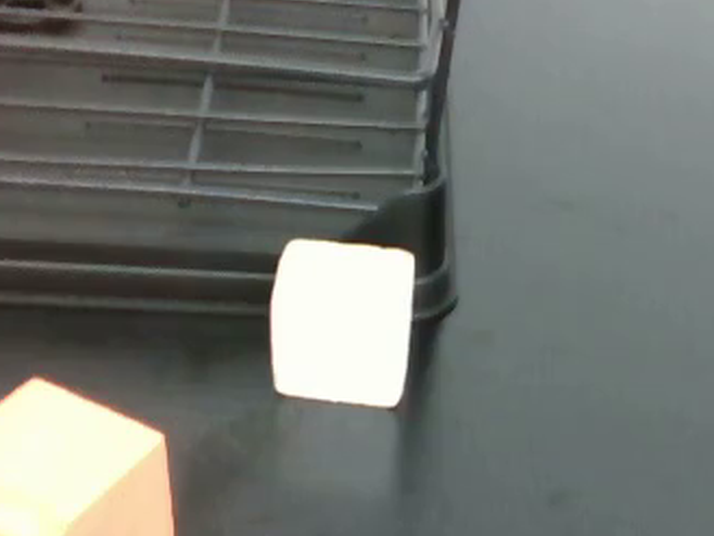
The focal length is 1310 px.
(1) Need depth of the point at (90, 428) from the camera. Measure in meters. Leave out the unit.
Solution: 0.296
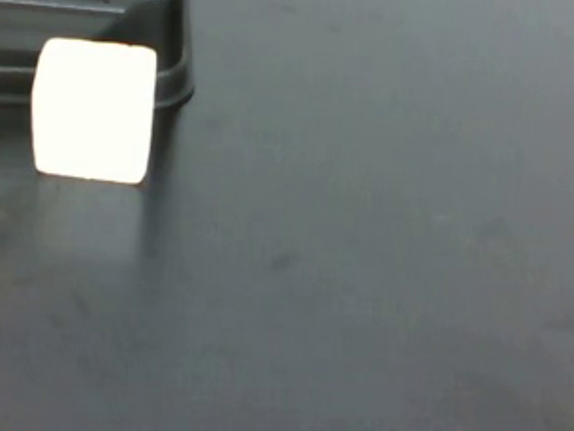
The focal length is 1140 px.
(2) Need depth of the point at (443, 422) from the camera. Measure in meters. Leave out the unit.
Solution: 0.309
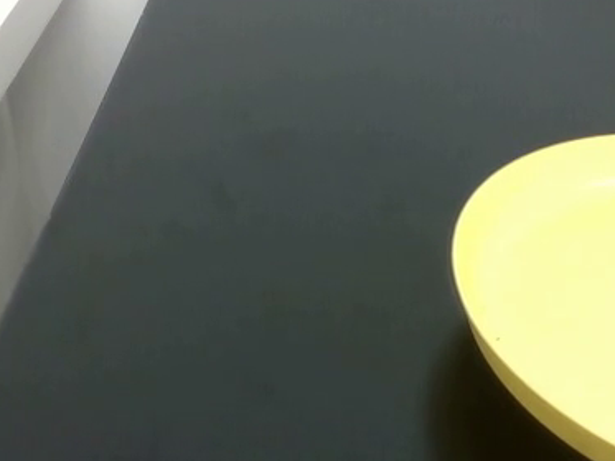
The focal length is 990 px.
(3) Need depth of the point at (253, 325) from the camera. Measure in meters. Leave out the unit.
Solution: 0.350
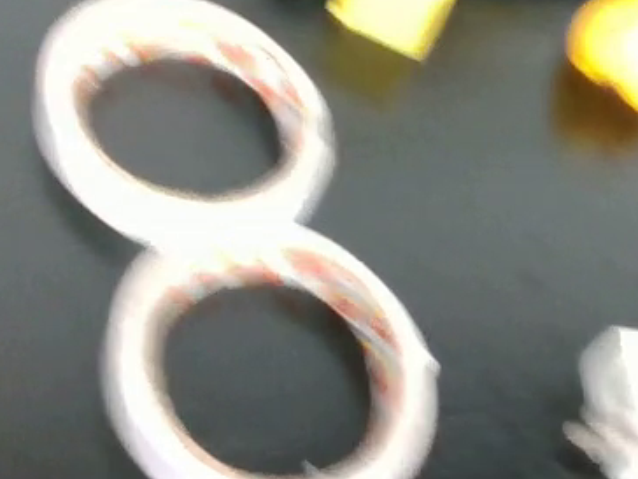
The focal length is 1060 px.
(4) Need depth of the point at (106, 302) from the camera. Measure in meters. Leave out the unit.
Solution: 0.347
